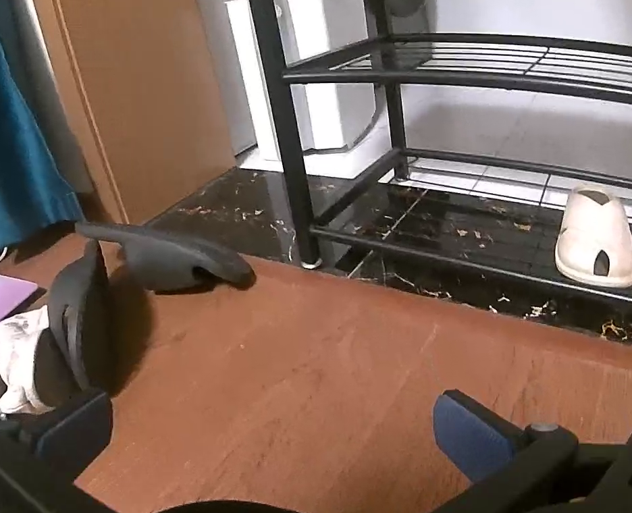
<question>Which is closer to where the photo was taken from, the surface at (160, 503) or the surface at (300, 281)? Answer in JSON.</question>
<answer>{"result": "surface at (160, 503)"}</answer>
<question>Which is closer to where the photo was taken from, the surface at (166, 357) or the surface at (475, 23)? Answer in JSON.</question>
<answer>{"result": "surface at (166, 357)"}</answer>
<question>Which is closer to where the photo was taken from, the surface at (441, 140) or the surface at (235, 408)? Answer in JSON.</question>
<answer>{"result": "surface at (235, 408)"}</answer>
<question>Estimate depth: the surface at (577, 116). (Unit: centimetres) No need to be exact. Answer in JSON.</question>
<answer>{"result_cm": 108}</answer>
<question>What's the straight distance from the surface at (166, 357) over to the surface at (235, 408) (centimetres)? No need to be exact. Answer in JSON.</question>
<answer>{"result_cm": 13}</answer>
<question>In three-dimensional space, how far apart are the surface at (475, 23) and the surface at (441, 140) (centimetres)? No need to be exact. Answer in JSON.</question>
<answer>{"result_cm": 91}</answer>
